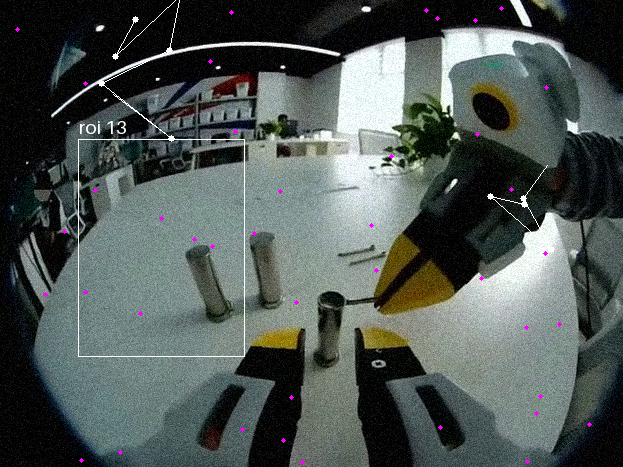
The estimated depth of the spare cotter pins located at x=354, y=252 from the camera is 250 millimetres.
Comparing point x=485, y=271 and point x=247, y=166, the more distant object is point x=247, y=166.
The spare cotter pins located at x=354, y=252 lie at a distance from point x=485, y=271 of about 173 millimetres.
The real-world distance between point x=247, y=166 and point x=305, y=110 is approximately 5137 millimetres.
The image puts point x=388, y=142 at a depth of 1605 millimetres.
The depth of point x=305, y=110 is 4793 millimetres.
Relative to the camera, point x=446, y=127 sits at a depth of 579 millimetres.
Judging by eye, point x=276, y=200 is 403 millimetres from the camera.
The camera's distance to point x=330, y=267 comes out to 226 millimetres.
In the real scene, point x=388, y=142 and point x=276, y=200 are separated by 1558 millimetres, point to point.
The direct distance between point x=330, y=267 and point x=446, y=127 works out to 708 millimetres.
